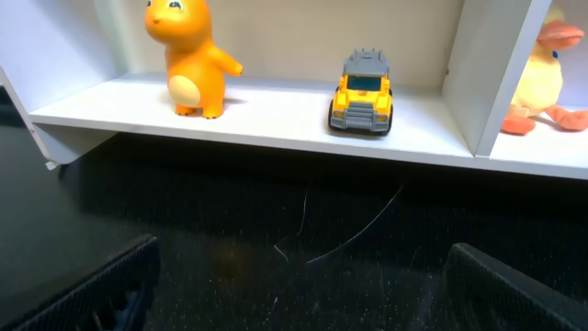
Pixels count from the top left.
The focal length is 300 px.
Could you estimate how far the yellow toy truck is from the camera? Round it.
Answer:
28 cm
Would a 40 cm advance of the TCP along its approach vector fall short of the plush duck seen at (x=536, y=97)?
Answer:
nope
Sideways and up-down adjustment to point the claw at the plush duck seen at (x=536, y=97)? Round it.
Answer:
24 cm right, then 0 cm up
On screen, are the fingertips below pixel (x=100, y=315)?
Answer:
nope
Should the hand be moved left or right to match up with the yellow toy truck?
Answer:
right
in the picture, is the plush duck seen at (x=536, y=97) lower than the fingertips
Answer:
nope
